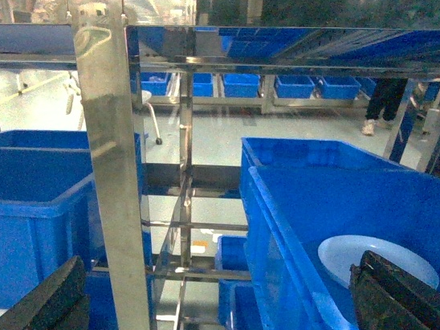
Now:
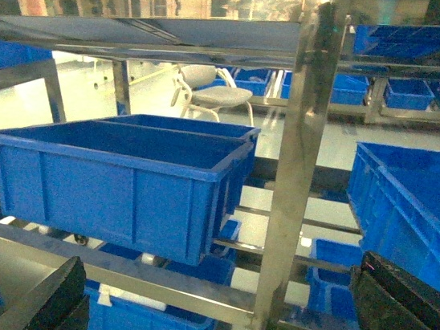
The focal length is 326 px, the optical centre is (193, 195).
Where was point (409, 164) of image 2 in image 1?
[291, 154]
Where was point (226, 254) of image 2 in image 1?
hidden
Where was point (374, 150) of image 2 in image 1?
[258, 144]
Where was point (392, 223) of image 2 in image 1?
[261, 229]
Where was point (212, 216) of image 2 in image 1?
[69, 251]
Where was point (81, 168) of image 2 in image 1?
out of view
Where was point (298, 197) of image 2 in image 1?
[130, 233]
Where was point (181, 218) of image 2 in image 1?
[28, 263]
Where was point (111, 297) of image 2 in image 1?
out of view
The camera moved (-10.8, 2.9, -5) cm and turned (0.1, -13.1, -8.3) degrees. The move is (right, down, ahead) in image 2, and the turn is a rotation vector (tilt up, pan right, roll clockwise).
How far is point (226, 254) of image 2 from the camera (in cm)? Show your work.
Match in image 1: hidden, so can't triangulate
Estimated depth ≈ 100.2 cm
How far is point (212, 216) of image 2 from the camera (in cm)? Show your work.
Match in image 1: (69, 251)
Lens distortion: small
Corrected for the turn = (69, 251) rotated by (-0.1, 13.1, 8.3) degrees = (142, 236)
Shift in x = 142 - 212 = -70 px
Pixels from centre = 142 - 193 = -51 px
Depth = (focal length * move right - pixels from centre * move ahead) / shift = (326 * (-10.8) - (-51) * (-5)) / (-70) = (-3520.8 - 255) / (-70) = -3775.8 / (-70) = 53.9 cm
